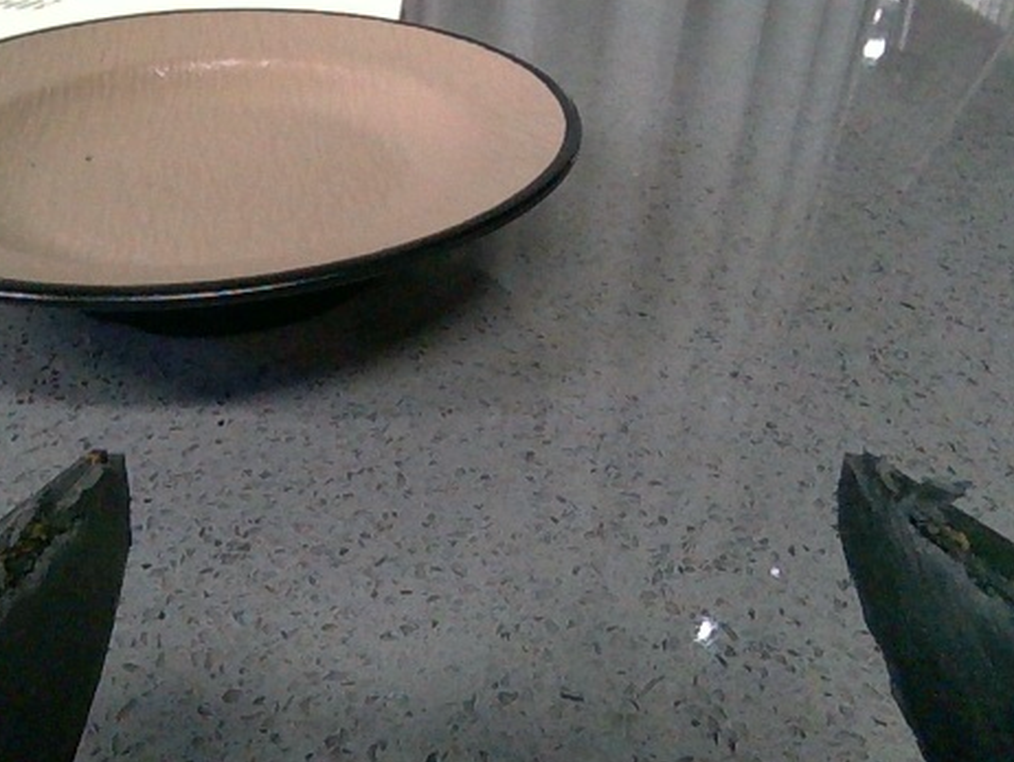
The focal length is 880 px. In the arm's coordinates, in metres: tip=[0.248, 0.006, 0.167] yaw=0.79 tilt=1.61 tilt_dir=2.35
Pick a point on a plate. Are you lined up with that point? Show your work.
Plate: at (156, 161)
Spot straight below the gripper: below the image
Offset right in the image ≈ -0.092 m
Offset up in the image ≈ 0.213 m
Image right, in the arm's axes = (cos(yaw), sin(yaw)) = (cos(0.79), sin(0.79)) = (0.704, 0.710)
Image up, in the arm's axes = (-sin(yaw), cos(yaw)) = (-0.710, 0.704)
Move = offset right × image right + offset up × image up = -0.092 × (0.704, 0.710) + 0.213 × (-0.710, 0.704) = (-0.216, 0.085) m
Goal = tip + move = (0.248, 0.006) + (-0.216, 0.085) = (0.032, 0.091) m
Length of the move = √((-0.216)² + 0.085²) = 0.232 m
Lined up (within 0.02 m)? 0.232 ≥ 0.02, so no
